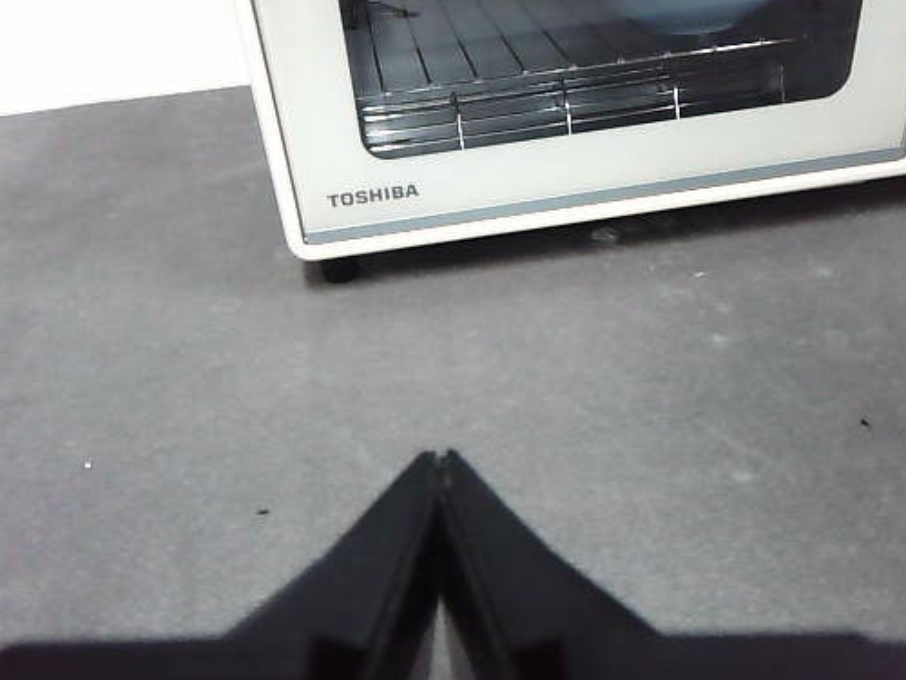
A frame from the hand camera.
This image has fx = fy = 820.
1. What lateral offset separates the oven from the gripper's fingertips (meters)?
Right 0.022 m
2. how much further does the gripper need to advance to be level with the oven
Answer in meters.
0.265 m
